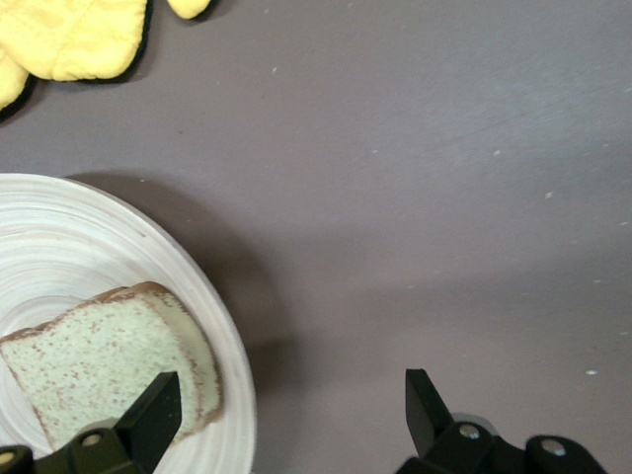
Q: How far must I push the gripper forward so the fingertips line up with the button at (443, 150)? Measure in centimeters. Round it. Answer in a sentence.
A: I can't spot any button.
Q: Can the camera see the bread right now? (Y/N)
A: Y
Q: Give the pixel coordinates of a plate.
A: (228, 325)
